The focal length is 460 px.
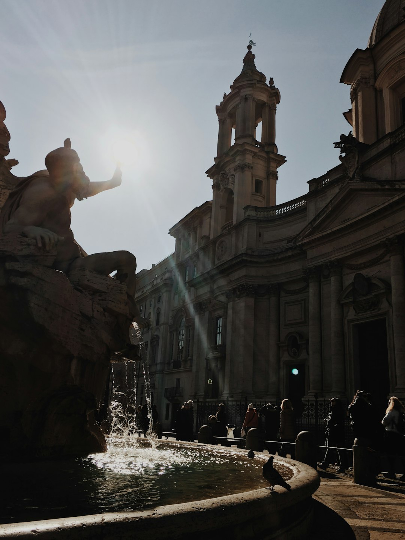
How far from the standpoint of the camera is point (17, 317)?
14.8 ft

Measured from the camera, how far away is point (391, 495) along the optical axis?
22.0 ft

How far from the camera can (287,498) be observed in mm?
3314

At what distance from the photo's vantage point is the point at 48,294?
4723mm

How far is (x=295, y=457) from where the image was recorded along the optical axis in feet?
26.9

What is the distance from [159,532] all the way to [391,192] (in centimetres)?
1948

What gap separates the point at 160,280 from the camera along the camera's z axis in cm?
4353

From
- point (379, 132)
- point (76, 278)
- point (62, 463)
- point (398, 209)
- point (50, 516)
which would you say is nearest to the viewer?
point (50, 516)

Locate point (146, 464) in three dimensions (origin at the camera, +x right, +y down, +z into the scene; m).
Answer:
(-0.65, 2.27, 5.33)

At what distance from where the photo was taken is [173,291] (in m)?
41.8

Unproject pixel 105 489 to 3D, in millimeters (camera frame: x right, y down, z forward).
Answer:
(-762, 1719, 3578)

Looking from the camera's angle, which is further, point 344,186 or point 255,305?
point 255,305

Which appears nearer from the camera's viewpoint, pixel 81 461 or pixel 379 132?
pixel 81 461

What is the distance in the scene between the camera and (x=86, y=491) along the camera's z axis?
11.4 ft

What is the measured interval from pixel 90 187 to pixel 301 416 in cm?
1729

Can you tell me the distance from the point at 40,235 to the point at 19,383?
1.56m

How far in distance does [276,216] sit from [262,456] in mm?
22070

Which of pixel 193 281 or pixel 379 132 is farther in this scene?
pixel 193 281

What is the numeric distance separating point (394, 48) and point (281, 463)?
2429 cm

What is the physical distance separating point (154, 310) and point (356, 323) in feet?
88.1

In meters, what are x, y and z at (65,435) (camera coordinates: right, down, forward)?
(-1.43, 1.73, 4.78)

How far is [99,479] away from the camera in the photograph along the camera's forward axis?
3924 mm

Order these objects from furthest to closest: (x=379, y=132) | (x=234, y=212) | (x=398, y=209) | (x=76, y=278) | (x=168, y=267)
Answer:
(x=168, y=267)
(x=234, y=212)
(x=379, y=132)
(x=398, y=209)
(x=76, y=278)
